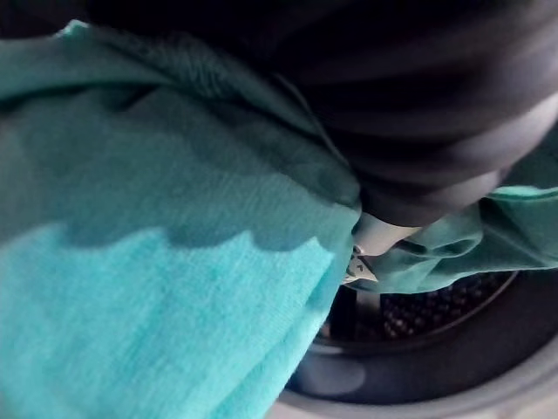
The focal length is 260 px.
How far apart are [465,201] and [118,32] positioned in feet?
0.343

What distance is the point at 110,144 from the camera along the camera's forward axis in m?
0.077

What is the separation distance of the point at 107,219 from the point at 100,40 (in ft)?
0.151

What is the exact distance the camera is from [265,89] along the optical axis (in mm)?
71

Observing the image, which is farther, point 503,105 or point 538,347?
point 538,347

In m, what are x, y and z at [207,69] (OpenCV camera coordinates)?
(-0.021, -0.039, 0.069)

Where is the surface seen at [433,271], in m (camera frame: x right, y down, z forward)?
(0.078, 0.029, 0.140)

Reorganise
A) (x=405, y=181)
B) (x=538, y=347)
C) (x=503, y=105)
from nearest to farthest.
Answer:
(x=503, y=105) < (x=405, y=181) < (x=538, y=347)

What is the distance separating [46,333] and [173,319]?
3.5 cm

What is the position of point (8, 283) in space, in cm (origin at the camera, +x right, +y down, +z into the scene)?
(-7.3, 1.7, 6.8)

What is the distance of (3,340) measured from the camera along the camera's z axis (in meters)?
0.068

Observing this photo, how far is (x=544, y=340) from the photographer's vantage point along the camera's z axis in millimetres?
167

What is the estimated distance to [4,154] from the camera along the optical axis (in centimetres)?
6.6

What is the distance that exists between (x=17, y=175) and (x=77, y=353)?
53 mm

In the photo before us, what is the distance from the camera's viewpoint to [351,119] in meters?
0.066

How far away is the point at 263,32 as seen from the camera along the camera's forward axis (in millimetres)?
61

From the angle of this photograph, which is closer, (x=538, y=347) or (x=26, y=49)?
(x=26, y=49)

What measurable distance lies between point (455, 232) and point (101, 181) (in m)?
0.125

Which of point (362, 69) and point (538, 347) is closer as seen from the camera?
point (362, 69)

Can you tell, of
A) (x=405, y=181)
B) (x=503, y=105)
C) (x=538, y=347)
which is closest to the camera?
(x=503, y=105)

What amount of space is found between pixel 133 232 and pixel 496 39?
0.093m

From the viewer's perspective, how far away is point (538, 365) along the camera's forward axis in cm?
16.8

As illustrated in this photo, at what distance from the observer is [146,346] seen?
0.069 metres
